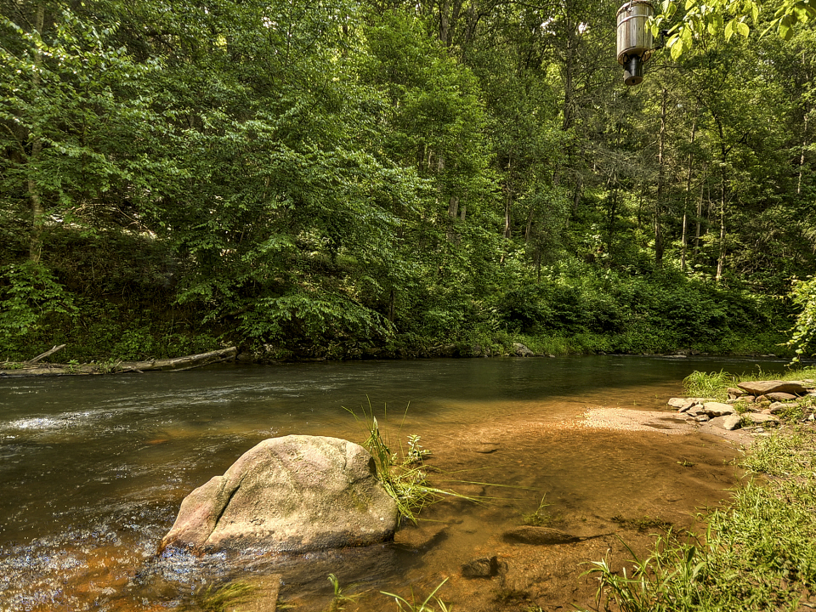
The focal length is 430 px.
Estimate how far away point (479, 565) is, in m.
2.494
